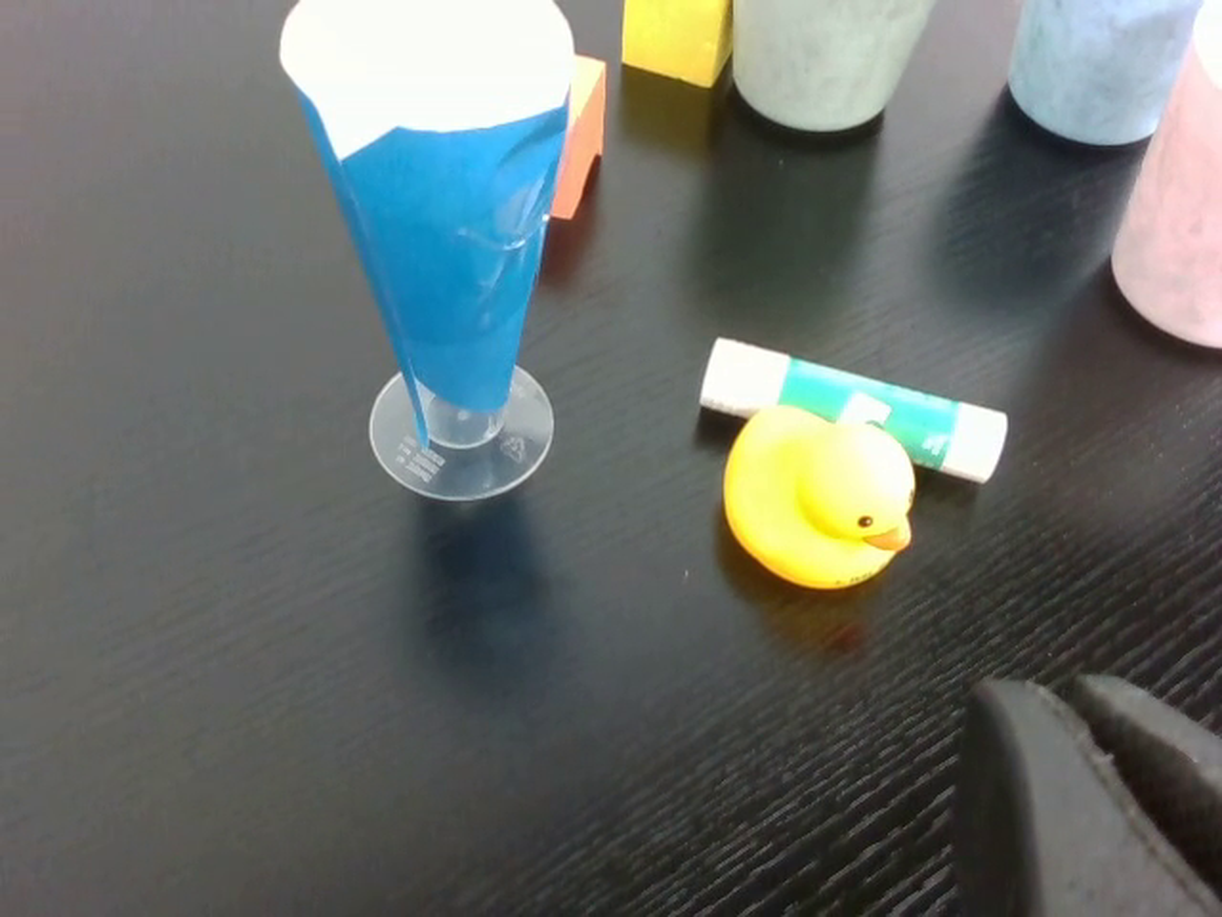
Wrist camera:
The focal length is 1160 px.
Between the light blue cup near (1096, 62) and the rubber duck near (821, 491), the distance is 0.218 m.
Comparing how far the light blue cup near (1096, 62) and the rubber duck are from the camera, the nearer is the rubber duck.
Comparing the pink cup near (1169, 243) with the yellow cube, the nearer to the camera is the pink cup.
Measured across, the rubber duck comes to 0.051 m.
